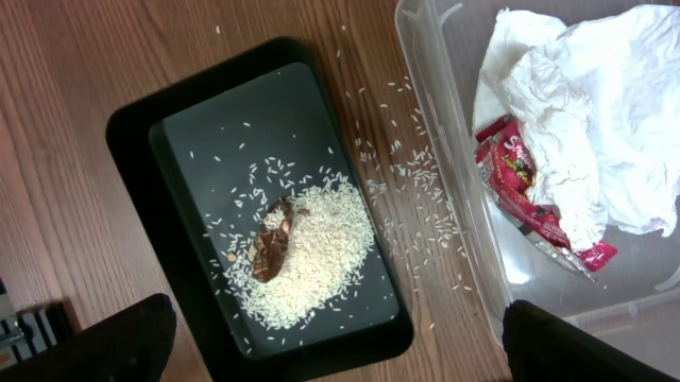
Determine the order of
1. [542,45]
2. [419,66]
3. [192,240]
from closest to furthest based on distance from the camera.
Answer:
[542,45], [419,66], [192,240]

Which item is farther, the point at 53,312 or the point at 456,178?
the point at 53,312

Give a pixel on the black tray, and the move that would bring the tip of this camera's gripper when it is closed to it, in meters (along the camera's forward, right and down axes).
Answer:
[128, 138], offset (0.198, -0.182, -0.080)

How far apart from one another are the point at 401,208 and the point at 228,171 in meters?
0.16

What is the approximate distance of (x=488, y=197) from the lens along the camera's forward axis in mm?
263

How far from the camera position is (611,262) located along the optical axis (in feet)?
0.95

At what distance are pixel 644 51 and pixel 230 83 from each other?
0.32 meters

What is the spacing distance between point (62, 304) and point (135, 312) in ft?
1.24

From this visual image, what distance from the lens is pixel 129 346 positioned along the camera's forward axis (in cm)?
7.5

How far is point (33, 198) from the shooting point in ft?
1.11

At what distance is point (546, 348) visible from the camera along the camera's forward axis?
0.08 meters

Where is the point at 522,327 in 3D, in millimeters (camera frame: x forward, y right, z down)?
(87, 46, 34)

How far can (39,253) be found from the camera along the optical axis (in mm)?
347

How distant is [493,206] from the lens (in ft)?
0.93

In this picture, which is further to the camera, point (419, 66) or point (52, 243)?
point (52, 243)

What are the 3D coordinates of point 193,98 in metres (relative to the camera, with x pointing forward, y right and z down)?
(0.294, -0.127, -0.081)

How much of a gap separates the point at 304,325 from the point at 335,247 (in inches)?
3.34

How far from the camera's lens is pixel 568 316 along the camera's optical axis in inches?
11.83

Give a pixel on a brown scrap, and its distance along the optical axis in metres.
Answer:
(273,245), 0.293 metres
